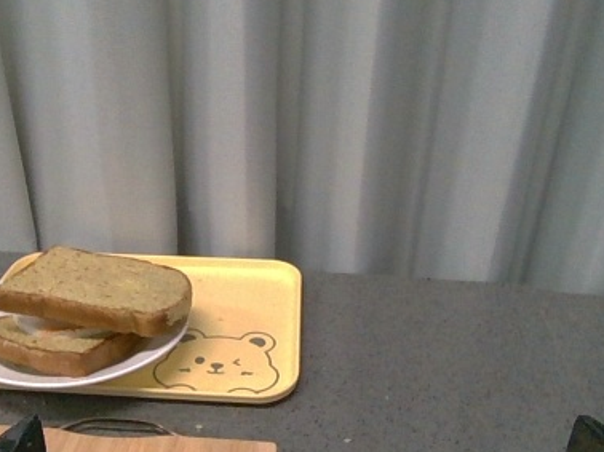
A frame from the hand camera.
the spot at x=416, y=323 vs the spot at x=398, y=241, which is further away It's the spot at x=398, y=241.
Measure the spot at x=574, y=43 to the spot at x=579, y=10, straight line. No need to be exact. Straight line: 30 mm.
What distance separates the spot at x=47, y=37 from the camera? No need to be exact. It's about 611 mm away.
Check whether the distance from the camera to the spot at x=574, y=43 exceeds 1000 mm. No.
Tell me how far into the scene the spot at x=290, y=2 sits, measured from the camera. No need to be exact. I'd say 634 mm.
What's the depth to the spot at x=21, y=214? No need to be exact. The depth is 693 mm.
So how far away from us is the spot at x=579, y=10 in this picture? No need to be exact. That's 632 mm.
